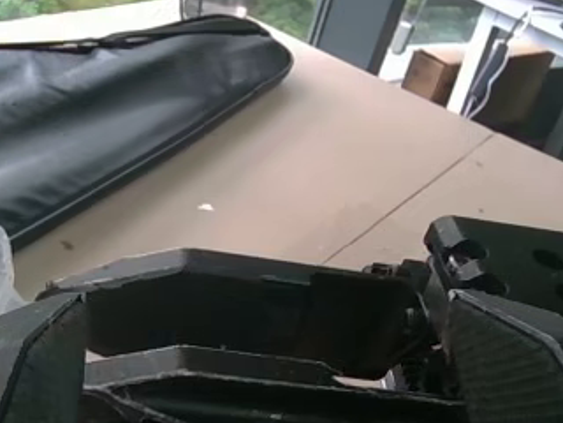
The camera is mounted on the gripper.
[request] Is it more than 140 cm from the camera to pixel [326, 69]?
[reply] no
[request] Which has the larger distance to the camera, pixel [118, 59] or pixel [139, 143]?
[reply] Pixel [118, 59] is the farther one.
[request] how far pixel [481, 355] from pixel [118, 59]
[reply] Just about 43.2 cm.
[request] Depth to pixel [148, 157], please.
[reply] It's 41.1 cm away.
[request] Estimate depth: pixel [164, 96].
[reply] Estimated at 47.5 cm.
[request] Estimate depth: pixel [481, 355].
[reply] About 9.4 cm from the camera.
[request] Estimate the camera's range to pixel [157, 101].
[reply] About 46.4 cm from the camera.
